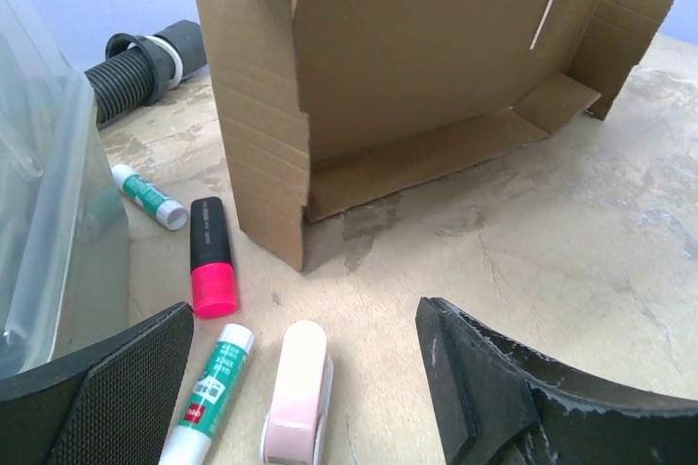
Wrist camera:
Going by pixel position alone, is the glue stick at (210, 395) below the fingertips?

yes

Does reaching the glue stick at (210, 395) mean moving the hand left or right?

left

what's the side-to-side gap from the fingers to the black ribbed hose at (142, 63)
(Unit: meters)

0.182 m left

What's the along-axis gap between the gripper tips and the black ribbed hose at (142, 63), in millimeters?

325 mm

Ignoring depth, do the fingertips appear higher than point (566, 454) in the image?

yes

